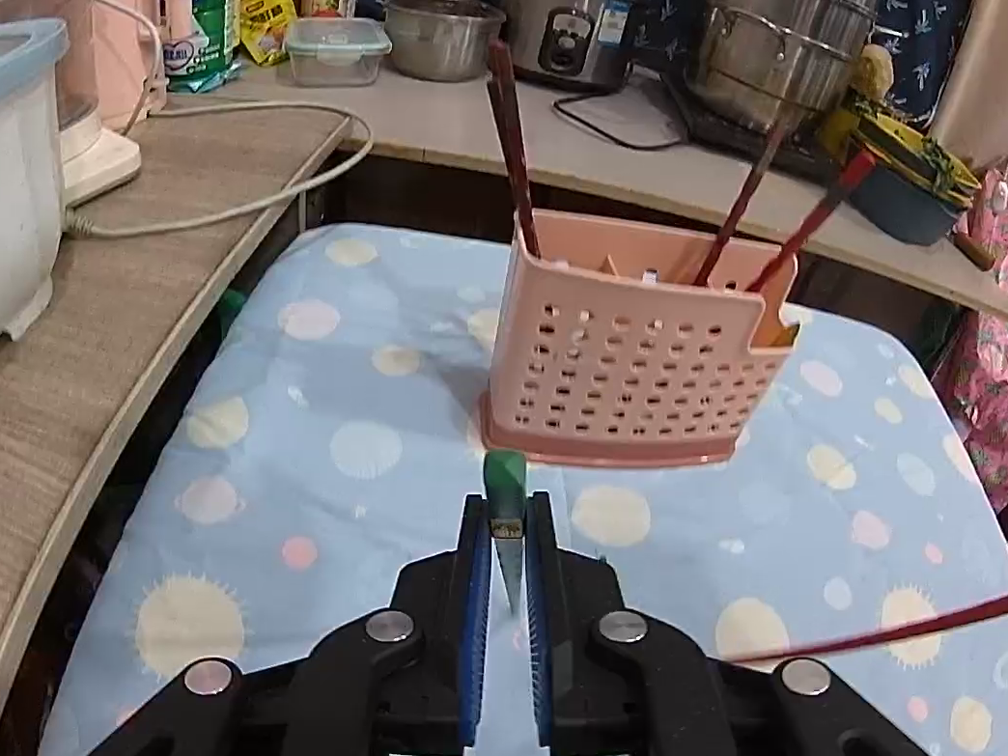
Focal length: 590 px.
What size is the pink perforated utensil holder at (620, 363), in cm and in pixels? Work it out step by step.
Actual span ≈ 15.9 cm
Edges: (622, 466), (660, 227)
Span in pixels = √((660 − 622)² + (466 − 227)²) = 242 px
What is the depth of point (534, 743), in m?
0.25
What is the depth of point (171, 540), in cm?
28.9
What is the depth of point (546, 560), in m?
0.10
